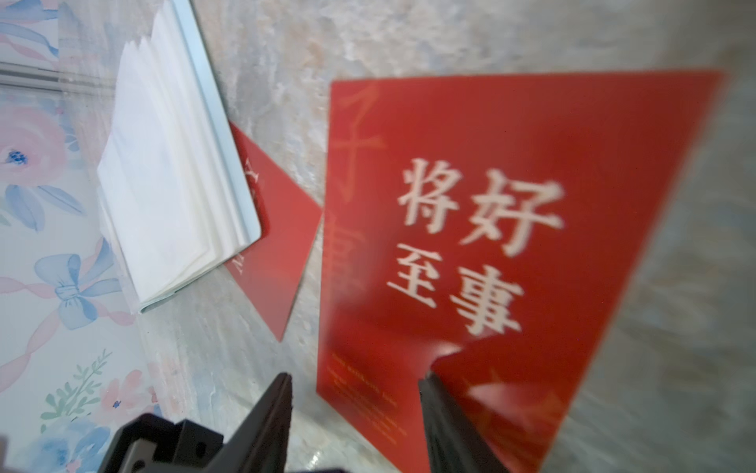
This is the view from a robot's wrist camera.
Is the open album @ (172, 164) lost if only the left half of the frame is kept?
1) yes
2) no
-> 2)
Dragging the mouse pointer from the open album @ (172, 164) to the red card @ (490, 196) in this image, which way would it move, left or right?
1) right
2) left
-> 1)
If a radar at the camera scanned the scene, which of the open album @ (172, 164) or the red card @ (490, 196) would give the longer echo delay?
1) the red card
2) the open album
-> 2)
